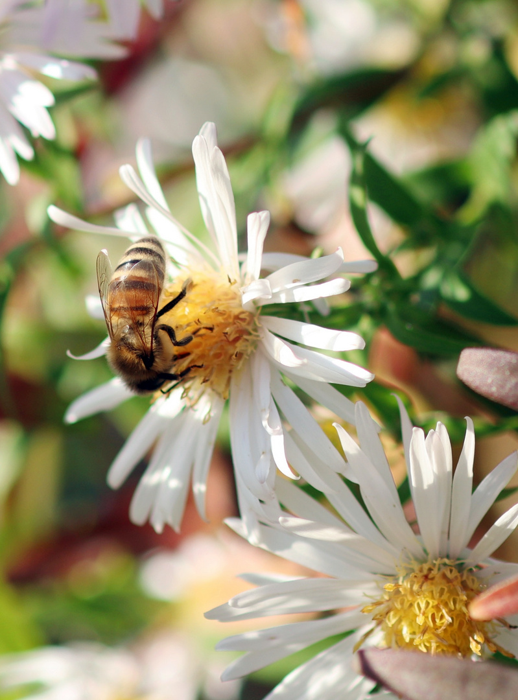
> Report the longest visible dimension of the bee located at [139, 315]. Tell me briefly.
around 1.3 cm
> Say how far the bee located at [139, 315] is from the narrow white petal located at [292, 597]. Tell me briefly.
About 2.7 cm.
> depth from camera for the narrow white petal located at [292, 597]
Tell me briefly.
About 7.7 cm from the camera.
